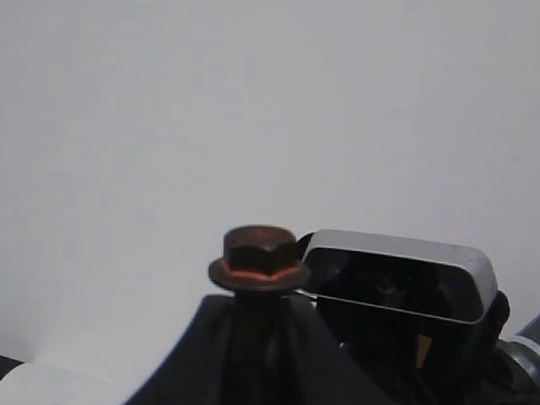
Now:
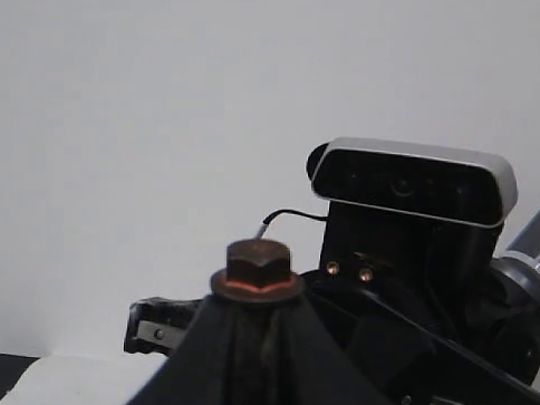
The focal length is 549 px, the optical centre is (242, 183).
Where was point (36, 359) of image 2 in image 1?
[20, 363]
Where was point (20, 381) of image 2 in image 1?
[1, 382]
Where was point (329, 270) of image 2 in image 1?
moved
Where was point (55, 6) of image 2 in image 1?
[105, 24]
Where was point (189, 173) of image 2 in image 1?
[204, 203]
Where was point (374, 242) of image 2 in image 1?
moved
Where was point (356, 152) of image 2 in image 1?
moved
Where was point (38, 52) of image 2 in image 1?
[80, 65]
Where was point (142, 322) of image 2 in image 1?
moved
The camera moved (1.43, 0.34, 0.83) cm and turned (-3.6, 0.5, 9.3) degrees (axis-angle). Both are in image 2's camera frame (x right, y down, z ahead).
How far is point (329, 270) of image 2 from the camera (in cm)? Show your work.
Same point in image 1: it moved, so can't triangulate
Estimated depth ≈ 21.1 cm
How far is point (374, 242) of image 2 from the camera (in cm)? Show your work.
Same point in image 1: it moved, so can't triangulate
Estimated depth ≈ 22.9 cm
